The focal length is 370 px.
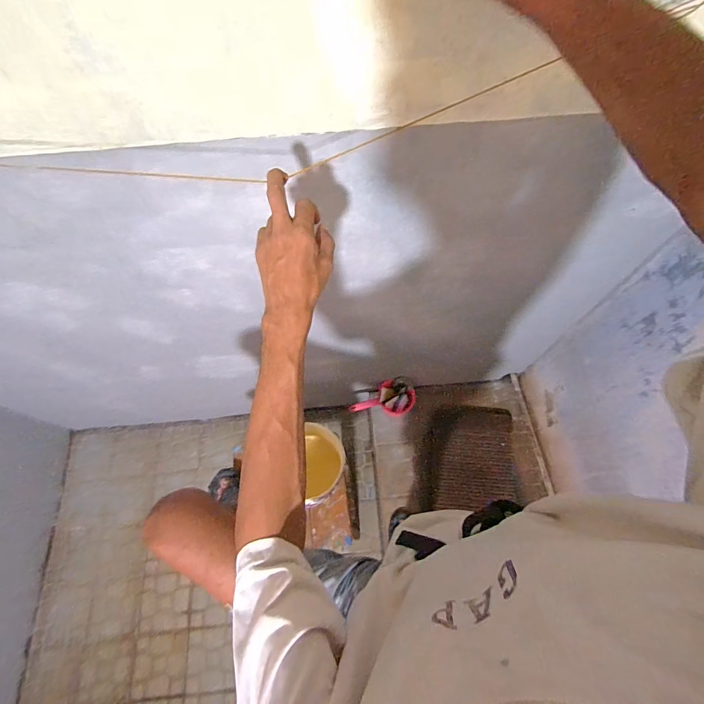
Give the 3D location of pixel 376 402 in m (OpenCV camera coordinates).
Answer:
(0.093, 0.192, 1.413)

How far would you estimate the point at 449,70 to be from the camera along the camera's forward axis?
1.550 feet

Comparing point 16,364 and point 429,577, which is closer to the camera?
point 429,577

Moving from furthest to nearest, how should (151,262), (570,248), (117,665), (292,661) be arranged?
(117,665) → (570,248) → (151,262) → (292,661)

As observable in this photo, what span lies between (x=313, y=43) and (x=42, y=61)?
0.309 m

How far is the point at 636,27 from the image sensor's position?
258 mm

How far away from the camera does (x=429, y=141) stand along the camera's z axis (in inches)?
22.68

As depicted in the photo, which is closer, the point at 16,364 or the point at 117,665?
the point at 16,364

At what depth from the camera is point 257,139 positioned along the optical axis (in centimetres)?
53.1

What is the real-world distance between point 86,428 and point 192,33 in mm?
1736

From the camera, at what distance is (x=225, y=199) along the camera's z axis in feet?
2.022

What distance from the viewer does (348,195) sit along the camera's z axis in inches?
24.98

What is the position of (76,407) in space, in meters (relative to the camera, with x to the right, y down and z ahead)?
(-1.124, 0.227, 1.516)

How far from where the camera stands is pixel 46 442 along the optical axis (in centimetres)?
154.1

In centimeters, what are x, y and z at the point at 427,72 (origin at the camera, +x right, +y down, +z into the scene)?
(9.7, -35.6, 47.3)

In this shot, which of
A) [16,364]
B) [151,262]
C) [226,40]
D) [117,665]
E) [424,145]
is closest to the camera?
[226,40]

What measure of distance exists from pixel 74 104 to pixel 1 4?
3.91 inches

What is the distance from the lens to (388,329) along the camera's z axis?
110.5 centimetres

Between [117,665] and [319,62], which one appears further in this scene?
[117,665]

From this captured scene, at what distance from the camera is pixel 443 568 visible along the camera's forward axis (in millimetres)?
393

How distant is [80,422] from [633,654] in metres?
1.928

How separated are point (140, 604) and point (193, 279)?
1.503 m

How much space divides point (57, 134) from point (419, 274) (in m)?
0.699
